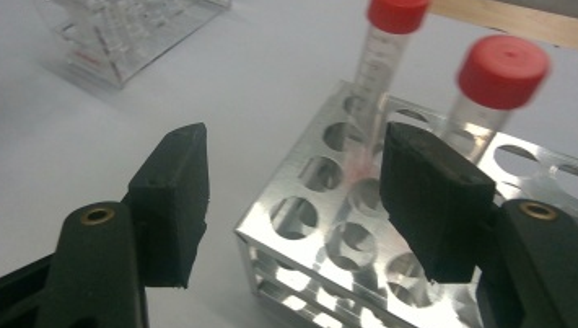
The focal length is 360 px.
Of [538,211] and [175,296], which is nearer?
[538,211]

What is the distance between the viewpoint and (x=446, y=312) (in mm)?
118

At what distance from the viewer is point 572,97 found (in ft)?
0.943

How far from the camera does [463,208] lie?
0.075 m

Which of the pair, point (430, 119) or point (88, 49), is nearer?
point (430, 119)

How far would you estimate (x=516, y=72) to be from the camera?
96 millimetres

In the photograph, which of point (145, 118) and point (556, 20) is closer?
point (145, 118)

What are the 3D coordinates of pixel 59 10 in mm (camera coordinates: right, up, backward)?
(-180, 120, -263)

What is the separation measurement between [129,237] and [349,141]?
0.118m

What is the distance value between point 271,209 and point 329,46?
0.760 feet

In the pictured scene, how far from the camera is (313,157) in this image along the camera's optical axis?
0.156 meters

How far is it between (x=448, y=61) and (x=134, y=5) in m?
0.269

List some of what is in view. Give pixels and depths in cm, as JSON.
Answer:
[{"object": "metal rack", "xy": [308, 227], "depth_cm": 14.1}]

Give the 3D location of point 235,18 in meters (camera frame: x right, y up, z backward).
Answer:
(-0.056, 0.150, -0.359)

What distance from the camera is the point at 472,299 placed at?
0.120 m

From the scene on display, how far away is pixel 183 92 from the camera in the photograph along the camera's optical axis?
0.291m

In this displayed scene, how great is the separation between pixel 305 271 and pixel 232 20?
302 mm

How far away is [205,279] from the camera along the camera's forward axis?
19.6cm
